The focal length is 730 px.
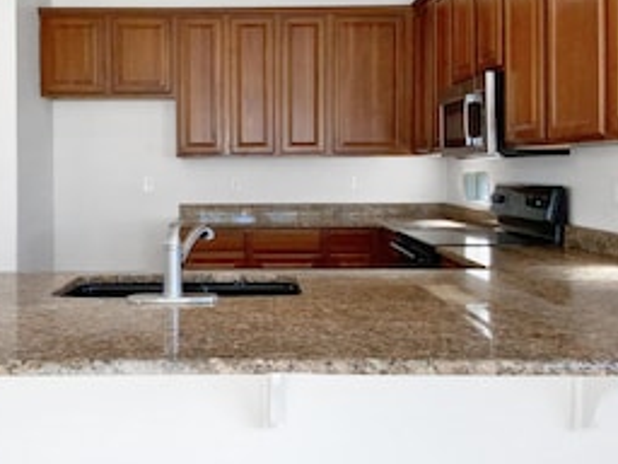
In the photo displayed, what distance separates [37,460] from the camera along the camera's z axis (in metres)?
1.67

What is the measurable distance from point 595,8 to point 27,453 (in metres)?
2.06

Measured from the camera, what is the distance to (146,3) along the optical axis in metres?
4.89

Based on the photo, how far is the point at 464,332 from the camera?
4.96ft

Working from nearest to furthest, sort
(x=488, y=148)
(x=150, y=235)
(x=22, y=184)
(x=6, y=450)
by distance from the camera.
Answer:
(x=6, y=450), (x=488, y=148), (x=22, y=184), (x=150, y=235)

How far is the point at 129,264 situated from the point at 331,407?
3597mm

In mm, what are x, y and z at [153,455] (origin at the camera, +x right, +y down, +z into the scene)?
(-373, 524, 1693)

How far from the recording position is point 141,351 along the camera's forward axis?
1.33 metres

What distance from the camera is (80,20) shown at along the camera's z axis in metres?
4.59

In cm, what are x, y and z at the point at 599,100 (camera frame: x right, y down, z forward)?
(87, -40, 232)

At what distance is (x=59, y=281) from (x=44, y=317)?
54 cm

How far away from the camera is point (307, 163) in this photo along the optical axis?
5133 mm

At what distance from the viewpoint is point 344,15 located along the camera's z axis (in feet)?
15.7

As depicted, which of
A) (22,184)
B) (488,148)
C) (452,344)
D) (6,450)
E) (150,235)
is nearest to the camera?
(452,344)

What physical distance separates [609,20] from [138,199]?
351 cm

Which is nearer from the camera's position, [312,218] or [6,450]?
[6,450]

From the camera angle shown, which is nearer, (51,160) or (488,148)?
(488,148)

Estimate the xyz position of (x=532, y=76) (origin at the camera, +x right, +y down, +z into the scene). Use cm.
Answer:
(83, -59, 284)

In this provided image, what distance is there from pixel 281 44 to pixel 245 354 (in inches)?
147

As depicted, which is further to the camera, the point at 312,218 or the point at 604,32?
the point at 312,218

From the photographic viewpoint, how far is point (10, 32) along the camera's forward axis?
4.14 meters

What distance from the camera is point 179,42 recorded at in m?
4.69

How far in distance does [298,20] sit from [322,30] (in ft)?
0.56
